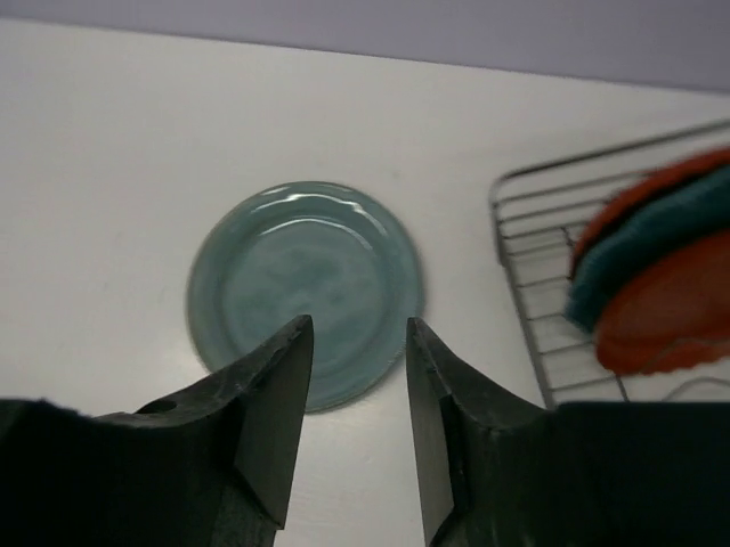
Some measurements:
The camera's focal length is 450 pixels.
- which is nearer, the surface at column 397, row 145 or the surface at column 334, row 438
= surface at column 334, row 438
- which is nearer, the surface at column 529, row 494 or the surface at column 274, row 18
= surface at column 529, row 494
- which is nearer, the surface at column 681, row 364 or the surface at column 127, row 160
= surface at column 681, row 364
